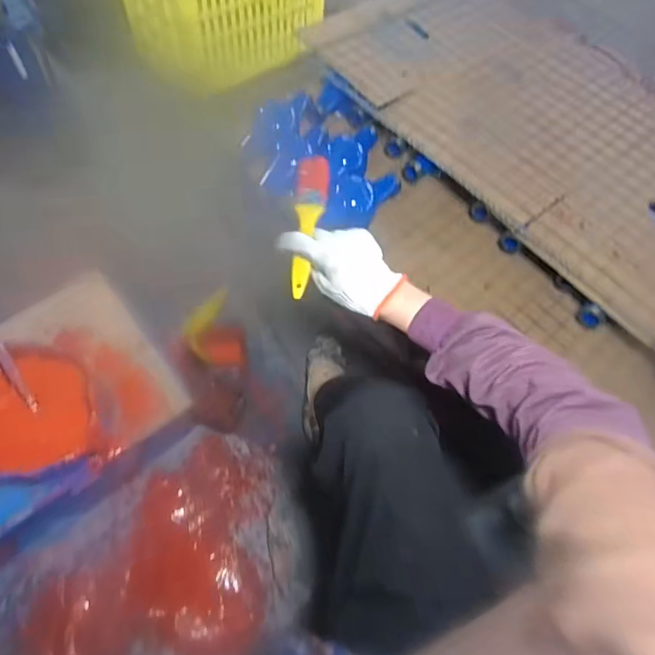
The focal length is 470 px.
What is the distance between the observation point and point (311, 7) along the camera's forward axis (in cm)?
131.0

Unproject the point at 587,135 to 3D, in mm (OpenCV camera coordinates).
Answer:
(487, -359, 887)

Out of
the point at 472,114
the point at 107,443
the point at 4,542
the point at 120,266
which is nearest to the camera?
the point at 107,443

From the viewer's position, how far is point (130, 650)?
0.701 meters

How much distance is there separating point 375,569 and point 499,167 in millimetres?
694

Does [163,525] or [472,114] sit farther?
[472,114]

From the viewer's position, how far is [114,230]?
1.206 metres

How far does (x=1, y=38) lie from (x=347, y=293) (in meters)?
1.081

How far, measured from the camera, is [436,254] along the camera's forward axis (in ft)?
2.864

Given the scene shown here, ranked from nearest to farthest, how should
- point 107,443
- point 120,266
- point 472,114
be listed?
point 107,443
point 472,114
point 120,266

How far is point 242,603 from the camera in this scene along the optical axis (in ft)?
2.410

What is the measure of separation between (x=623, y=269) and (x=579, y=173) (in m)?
0.204

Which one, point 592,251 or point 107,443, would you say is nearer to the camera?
point 107,443

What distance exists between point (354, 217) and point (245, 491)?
1.664ft

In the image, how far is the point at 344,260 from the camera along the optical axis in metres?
0.522

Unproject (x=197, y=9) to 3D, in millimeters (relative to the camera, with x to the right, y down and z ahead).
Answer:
(-305, -748, 1113)

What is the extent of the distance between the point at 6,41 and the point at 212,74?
0.453m

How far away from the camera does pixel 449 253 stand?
0.877m

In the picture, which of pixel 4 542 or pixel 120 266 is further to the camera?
pixel 120 266

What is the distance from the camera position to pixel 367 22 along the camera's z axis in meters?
1.016

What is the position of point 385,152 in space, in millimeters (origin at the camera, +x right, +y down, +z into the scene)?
(119, -362, 980)

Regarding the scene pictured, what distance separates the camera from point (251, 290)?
1.003 meters

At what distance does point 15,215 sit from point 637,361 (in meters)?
1.281
